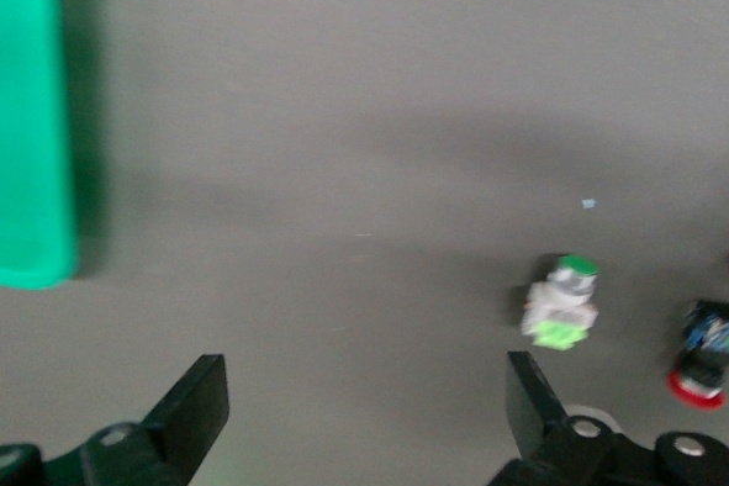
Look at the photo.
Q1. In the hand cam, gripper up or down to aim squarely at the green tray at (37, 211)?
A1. From the wrist cam's viewpoint, getting the tool on the green tray means going up.

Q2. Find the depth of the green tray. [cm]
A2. The green tray appears at a camera distance of 34.5 centimeters.

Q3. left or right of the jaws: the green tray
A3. Relative to the gripper, the green tray is on the left.

